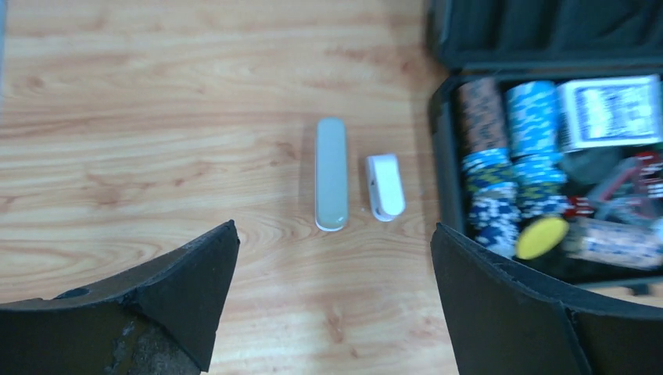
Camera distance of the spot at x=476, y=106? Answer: 31 cm
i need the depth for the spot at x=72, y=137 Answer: 34 cm
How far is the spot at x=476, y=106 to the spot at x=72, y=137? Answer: 40 cm
